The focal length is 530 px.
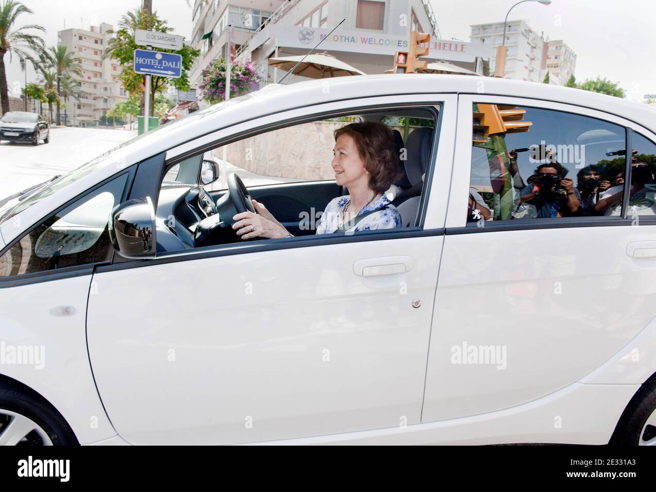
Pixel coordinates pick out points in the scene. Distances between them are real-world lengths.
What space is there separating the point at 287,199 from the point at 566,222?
2065mm

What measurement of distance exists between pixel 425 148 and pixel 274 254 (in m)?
0.88

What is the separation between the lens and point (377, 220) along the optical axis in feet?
7.17

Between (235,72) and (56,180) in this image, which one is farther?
(235,72)

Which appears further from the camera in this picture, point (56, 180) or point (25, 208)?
point (56, 180)

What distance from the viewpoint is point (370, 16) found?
87.6ft

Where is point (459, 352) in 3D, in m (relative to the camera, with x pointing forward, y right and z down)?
(1.88, 0.47, 0.38)

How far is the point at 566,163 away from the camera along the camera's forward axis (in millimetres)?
2116

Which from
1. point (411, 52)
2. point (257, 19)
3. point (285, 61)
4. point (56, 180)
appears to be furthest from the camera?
point (257, 19)

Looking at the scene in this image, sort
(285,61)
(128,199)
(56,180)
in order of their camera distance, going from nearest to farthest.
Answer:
(128,199) < (56,180) < (285,61)

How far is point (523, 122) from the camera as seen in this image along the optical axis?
205 centimetres

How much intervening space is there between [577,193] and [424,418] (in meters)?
1.07

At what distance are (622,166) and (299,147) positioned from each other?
10.5 metres

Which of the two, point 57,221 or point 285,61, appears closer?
point 57,221

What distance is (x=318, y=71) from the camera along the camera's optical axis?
475 inches

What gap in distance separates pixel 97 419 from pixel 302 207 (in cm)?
216

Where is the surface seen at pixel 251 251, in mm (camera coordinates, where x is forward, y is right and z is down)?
(1800, -261, 18)

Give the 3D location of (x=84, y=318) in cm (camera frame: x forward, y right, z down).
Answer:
(172, -79, 24)

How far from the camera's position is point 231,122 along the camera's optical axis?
187 cm

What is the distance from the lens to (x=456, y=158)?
1.92 metres

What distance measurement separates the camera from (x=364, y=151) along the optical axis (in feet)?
8.19

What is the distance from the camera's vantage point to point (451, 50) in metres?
25.9

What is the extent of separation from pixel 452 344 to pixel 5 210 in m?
1.78
